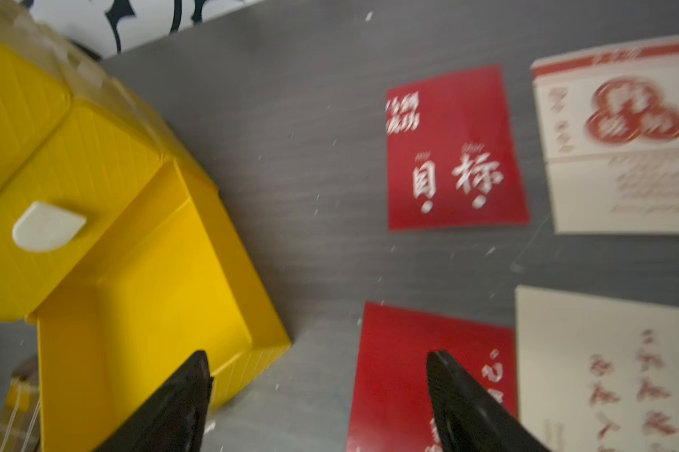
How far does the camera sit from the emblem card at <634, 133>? 7.6 inches
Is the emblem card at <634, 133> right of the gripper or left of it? right
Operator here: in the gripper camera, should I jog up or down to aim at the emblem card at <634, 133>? up
